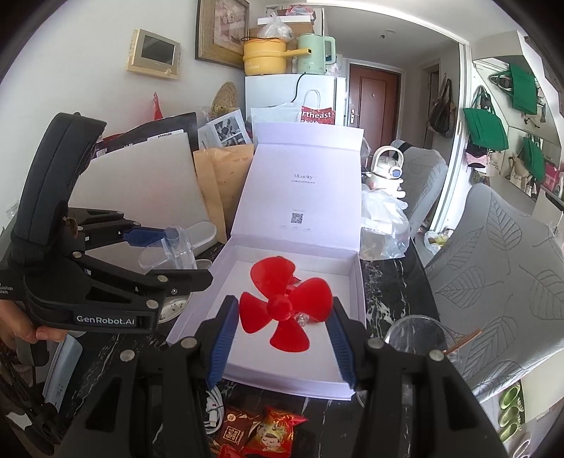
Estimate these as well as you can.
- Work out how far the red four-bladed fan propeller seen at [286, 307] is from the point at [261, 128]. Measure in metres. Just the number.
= 0.412
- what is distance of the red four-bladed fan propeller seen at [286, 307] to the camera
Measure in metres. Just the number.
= 0.106
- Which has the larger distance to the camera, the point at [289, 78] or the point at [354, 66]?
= point at [354, 66]
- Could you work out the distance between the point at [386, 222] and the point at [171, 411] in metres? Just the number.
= 0.389
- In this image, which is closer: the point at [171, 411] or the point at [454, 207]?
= point at [171, 411]
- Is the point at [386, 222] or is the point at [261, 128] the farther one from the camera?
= point at [261, 128]
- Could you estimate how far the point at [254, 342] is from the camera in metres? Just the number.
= 0.272
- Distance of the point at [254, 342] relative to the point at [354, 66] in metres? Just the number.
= 4.174
